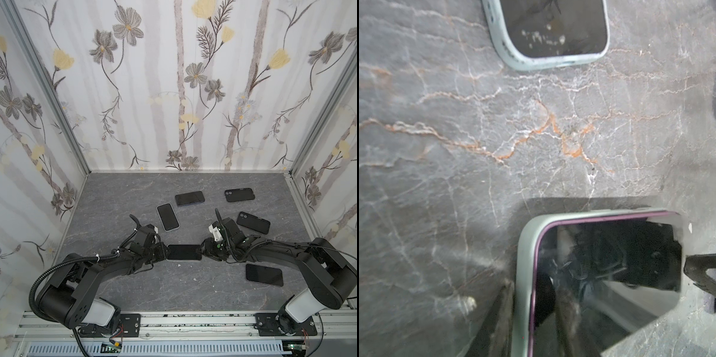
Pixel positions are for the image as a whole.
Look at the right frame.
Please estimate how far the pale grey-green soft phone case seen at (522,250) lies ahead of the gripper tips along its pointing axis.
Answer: 0.4in
